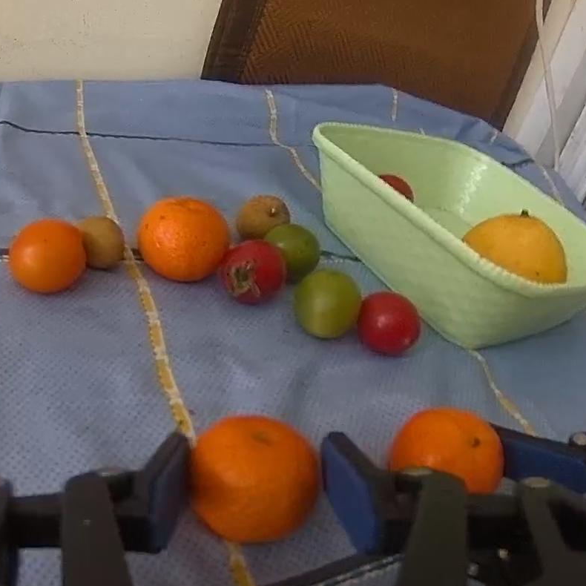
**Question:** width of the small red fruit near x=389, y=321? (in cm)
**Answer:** 2.8 centimetres

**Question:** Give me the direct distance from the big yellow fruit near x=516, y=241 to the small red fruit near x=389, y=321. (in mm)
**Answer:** 87 millimetres

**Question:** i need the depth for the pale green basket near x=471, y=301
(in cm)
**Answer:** 23.8 centimetres

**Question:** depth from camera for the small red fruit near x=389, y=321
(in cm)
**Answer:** 22.9 centimetres

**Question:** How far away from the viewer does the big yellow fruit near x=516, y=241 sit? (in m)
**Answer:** 0.254 metres

